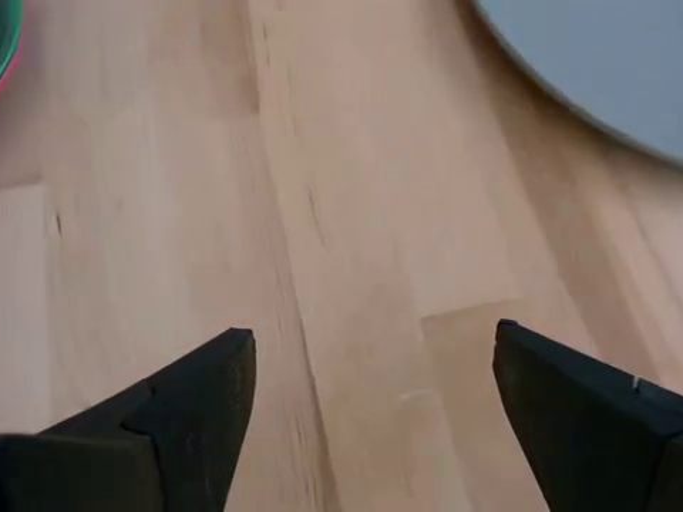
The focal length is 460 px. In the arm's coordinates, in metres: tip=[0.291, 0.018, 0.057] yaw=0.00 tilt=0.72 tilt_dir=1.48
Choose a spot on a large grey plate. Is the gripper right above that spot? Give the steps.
Large grey plate: pixel (672, 68)
Going straight down, the gripper lands at: (351, 371)
Error right in the picture ≈ 0.173 m
Error up in the picture ≈ 0.160 m
Picture right, in the arm's axes = (cos(yaw), sin(yaw)) = (cos(0.00), sin(0.00)) = (1.000, 0.000)
Picture up, in the arm's axes = (-sin(yaw), cos(yaw)) = (0.000, 1.000)
Move = error right × picture right + error up × picture up = 0.173 × (1.000, 0.000) + 0.160 × (0.000, 1.000) = (0.173, 0.160) m
Goal = tip + move = (0.291, 0.018) + (0.173, 0.160) = (0.464, 0.178) m
Distance to move = √(0.173² + 0.160²) = 0.236 m
Lined up (within 0.02 m)? 0.236 ≥ 0.02, so no
